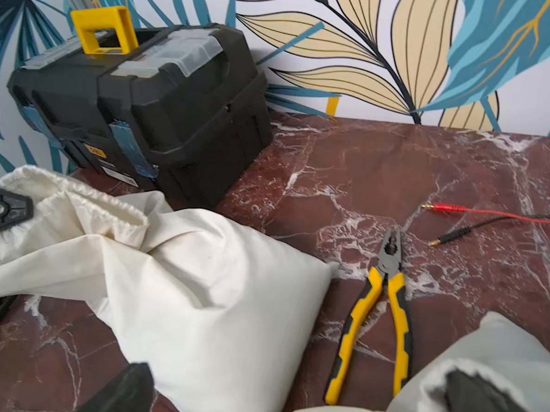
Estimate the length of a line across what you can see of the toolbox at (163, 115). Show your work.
Real size: about 41.2 cm
Opposite edges: (22, 115), (267, 116)
Size in pixels = sqrt((267 - 22)^2 + (116 - 115)^2) = 245 px
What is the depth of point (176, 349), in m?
0.231
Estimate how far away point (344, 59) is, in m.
0.487
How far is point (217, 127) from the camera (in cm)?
40.7
